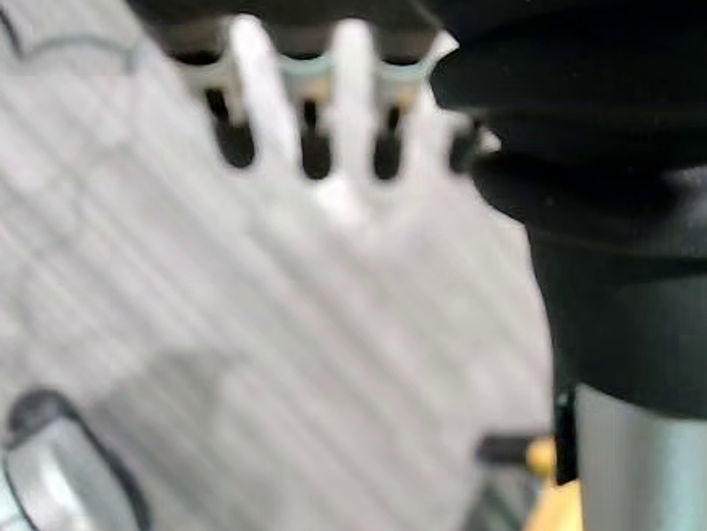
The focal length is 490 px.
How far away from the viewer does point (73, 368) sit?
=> around 50.0 cm
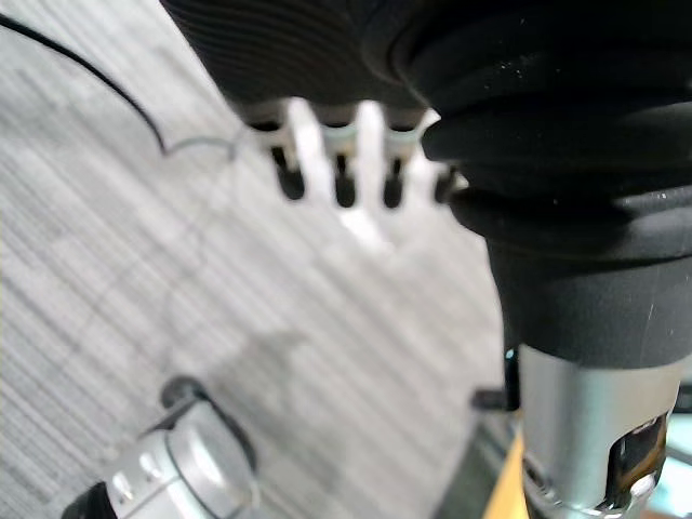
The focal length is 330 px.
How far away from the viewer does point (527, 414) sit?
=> around 10.1 cm
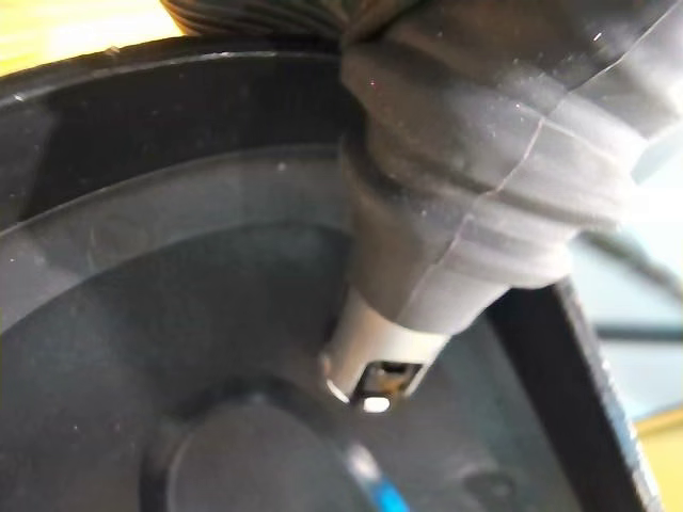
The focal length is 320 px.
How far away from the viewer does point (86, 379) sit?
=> around 7.3 cm
